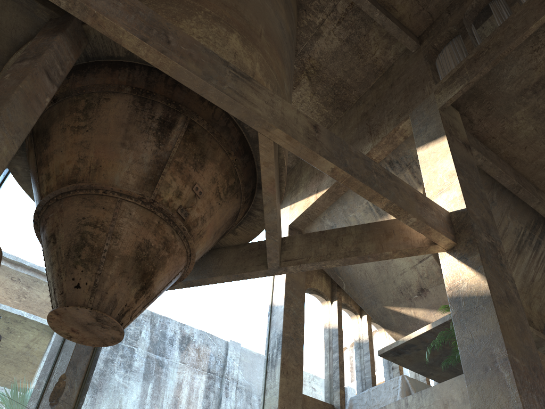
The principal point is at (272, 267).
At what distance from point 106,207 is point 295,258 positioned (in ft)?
10.4

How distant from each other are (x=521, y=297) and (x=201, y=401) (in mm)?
41861

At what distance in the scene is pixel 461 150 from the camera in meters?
7.96

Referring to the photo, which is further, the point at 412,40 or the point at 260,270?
the point at 412,40

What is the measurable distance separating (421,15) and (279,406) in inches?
335

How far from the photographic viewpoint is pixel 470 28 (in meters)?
9.02

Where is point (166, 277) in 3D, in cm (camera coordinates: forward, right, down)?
(564, -128, 11)

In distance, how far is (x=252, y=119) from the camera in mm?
5302

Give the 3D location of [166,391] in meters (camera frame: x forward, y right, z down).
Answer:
(43.74, -9.88, 11.58)

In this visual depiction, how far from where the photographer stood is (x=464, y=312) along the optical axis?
19.9 feet

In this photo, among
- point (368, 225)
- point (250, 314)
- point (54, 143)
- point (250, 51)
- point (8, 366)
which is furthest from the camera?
point (8, 366)

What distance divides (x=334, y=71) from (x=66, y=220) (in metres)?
7.95

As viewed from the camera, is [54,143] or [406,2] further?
[406,2]

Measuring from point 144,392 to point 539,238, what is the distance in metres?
43.1

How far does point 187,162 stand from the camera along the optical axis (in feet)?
18.4

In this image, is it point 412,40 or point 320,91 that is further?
point 320,91

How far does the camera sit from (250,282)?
29.3 m

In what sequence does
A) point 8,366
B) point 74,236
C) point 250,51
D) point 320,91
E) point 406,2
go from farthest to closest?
point 8,366 > point 320,91 > point 406,2 > point 250,51 > point 74,236

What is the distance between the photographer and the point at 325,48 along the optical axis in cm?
1050

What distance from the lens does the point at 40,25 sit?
538 centimetres

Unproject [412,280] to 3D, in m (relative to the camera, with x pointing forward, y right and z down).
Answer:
(10.00, 2.99, 0.27)

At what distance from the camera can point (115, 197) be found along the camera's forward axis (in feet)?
17.0

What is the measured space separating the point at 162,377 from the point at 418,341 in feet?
140
